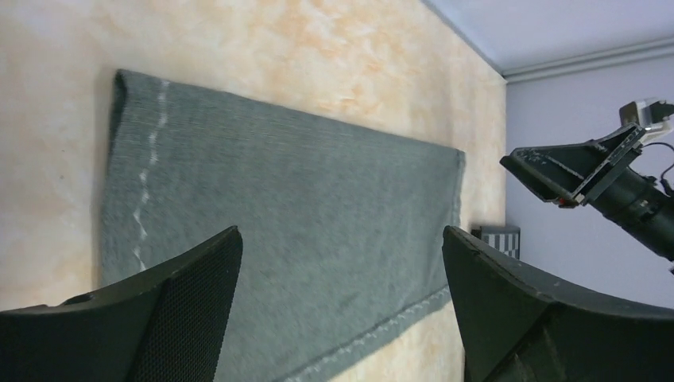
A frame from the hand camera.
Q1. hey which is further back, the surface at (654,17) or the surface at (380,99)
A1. surface at (654,17)

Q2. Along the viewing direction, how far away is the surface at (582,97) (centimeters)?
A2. 75.5

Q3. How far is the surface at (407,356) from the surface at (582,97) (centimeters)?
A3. 69.2

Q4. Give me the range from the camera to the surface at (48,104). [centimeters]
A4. 16.7

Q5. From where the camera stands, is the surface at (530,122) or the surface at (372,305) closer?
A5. surface at (372,305)

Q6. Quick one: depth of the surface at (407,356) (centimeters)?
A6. 44.5

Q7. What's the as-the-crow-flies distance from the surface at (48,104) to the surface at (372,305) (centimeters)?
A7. 32.3

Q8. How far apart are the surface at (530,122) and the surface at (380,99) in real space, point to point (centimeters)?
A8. 60.0

